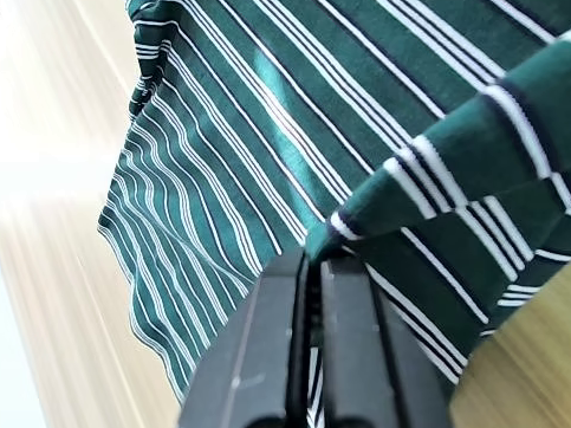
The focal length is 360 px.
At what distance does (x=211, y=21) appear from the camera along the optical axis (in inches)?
8.31

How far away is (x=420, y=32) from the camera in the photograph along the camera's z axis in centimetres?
12.8

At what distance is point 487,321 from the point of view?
0.296ft

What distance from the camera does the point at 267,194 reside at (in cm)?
15.7

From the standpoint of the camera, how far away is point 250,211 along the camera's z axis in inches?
6.63

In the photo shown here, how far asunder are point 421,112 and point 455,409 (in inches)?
4.32

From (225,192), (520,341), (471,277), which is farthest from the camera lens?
(225,192)

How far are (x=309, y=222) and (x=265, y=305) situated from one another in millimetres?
75

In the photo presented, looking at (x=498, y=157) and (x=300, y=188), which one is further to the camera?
(x=300, y=188)

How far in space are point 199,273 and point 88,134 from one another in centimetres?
24.2

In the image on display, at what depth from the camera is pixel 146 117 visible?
22.2 cm

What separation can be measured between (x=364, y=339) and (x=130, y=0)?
24.2 centimetres

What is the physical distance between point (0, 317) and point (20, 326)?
39mm

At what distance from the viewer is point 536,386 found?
0.117 m

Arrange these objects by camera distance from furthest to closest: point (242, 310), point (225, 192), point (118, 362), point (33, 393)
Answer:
point (33, 393), point (118, 362), point (225, 192), point (242, 310)

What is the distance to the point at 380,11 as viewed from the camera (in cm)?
13.5

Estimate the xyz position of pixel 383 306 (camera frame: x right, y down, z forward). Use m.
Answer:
(0.018, 0.017, 0.063)

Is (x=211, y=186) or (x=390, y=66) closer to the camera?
(x=390, y=66)

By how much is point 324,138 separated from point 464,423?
12.3 centimetres

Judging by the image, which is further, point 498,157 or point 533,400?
point 533,400

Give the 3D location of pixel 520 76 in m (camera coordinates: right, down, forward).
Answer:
(0.042, -0.025, 0.061)

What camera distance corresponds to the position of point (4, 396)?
25.44 inches

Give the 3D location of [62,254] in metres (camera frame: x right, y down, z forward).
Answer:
(-0.285, 0.052, 0.480)
